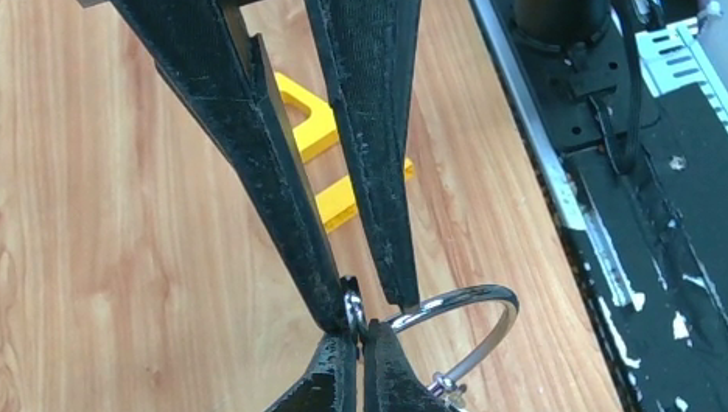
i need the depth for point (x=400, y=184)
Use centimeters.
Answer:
11.7 cm.
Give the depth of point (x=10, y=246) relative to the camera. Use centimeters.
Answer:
46.7 cm.
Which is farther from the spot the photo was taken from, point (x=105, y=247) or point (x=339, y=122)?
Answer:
Point (x=105, y=247).
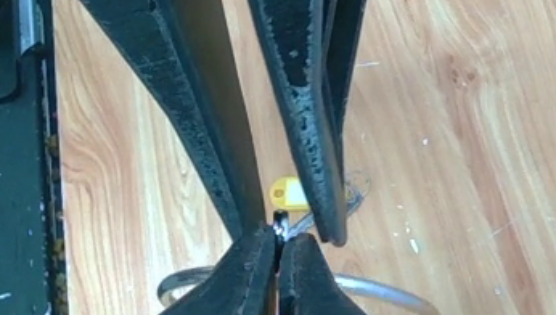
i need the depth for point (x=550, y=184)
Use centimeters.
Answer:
41.8 cm.
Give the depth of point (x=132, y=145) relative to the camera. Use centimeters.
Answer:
46.3 cm.
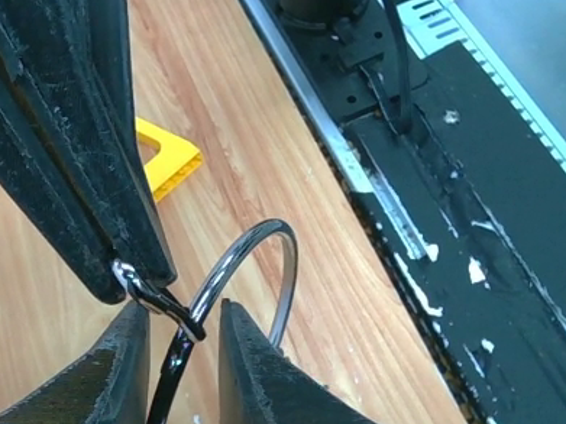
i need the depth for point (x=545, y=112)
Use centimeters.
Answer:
42.9 cm.
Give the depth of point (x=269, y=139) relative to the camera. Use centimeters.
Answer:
43.3 cm.
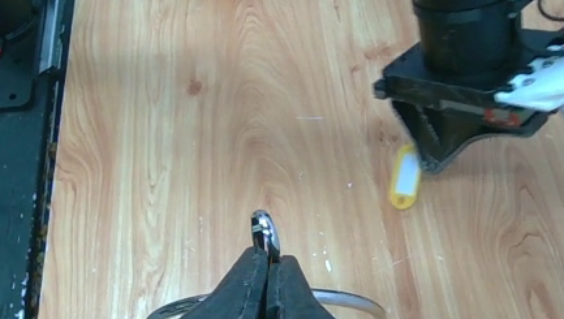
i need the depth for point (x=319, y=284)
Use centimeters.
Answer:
40.2 cm.
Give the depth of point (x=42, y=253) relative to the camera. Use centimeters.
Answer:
42.6 cm.
